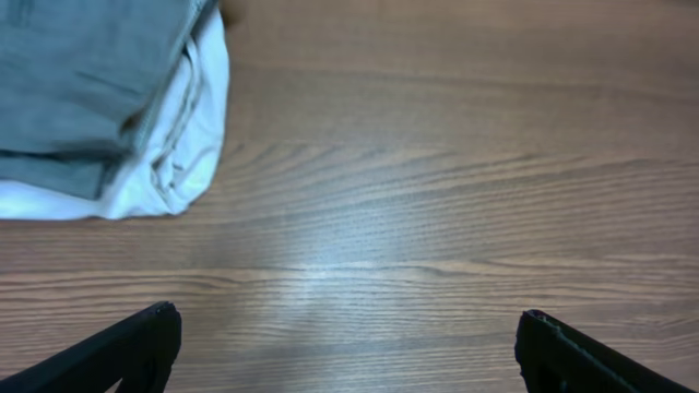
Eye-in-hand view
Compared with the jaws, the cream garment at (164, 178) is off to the left.
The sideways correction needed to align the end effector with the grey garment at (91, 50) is 18 centimeters to the left.
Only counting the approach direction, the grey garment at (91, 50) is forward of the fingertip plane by 20 centimeters.
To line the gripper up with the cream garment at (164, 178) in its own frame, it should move 16 centimeters to the left and 5 centimeters down.
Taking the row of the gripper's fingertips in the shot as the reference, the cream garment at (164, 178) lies above it.
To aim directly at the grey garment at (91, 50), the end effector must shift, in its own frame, up.
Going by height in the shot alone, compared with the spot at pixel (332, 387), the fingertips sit higher.
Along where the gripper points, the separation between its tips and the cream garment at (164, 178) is 21 centimeters.
